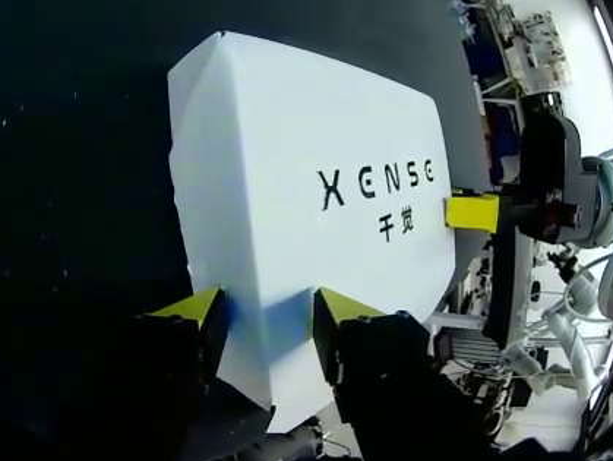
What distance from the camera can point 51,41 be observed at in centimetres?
7.1

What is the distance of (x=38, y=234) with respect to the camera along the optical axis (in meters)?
0.078

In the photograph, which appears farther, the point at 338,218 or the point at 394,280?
the point at 394,280

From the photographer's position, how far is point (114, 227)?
10.0cm

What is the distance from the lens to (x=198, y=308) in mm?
90

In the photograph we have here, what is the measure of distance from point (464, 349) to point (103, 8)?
2.096m

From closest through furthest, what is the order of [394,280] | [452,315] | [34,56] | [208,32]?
[34,56]
[208,32]
[394,280]
[452,315]

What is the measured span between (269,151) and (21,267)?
0.325 feet

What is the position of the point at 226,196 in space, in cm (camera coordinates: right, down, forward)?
(-2.6, -1.1, 9.7)

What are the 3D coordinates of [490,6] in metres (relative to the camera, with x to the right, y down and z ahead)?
(2.777, -2.950, 2.937)

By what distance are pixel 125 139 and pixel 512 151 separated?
4.572m

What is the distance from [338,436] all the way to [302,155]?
192.8cm

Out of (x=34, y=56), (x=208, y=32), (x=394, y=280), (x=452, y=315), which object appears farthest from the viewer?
(x=452, y=315)

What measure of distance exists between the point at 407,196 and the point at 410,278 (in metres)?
0.050

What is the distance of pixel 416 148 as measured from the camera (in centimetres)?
17.9

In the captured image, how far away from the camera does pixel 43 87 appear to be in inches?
2.88

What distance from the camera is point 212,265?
0.360 ft

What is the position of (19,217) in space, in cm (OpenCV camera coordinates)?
(-9.7, 0.1, 7.2)

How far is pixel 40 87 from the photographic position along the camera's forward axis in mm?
72

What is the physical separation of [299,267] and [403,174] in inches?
3.52

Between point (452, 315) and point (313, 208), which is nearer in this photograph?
point (313, 208)

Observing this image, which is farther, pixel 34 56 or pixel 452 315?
pixel 452 315

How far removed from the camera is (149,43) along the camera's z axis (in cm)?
10.2
